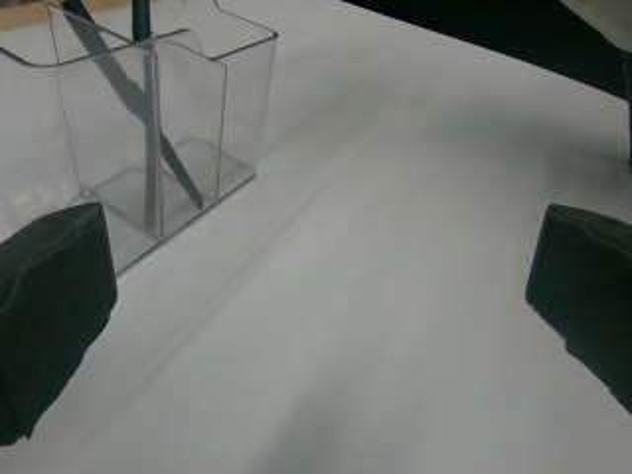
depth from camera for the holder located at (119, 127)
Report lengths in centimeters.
About 15.0cm.
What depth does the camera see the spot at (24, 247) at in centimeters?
About 6.4cm.
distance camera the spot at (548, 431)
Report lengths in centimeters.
About 18.0cm.
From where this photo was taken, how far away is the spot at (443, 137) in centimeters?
About 35.8cm.
